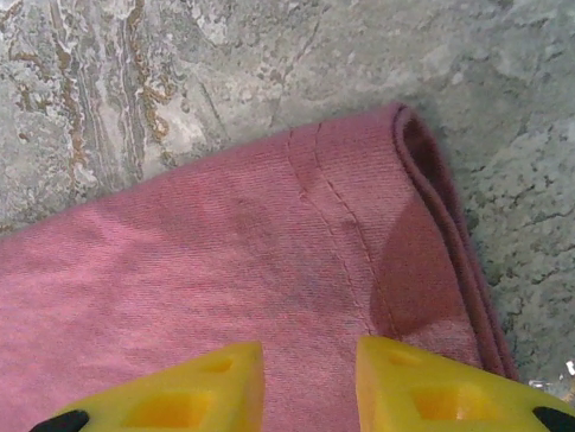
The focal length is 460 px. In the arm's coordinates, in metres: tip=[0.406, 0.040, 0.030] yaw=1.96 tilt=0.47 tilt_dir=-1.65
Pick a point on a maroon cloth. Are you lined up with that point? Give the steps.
Maroon cloth: at (307, 239)
Going straight down, the gripper lands at: (326, 338)
Error right in the image ≈ -0.003 m
Error up in the image ≈ 0.024 m
Image right, in the arm's axes = (cos(yaw), sin(yaw)) = (cos(1.96), sin(1.96)) = (-0.379, 0.925)
Image up, in the arm's axes = (-sin(yaw), cos(yaw)) = (-0.925, -0.379)
Move = error right × image right + error up × image up = -0.003 × (-0.379, 0.925) + 0.024 × (-0.925, -0.379) = (-0.021, -0.012) m
Goal = tip + move = (0.406, 0.040) + (-0.021, -0.012) = (0.385, 0.028) m
Distance to move = √((-0.021)² + (-0.012)²) = 0.024 m
Lined up (within 0.02 m)? 0.024 ≥ 0.02, so no
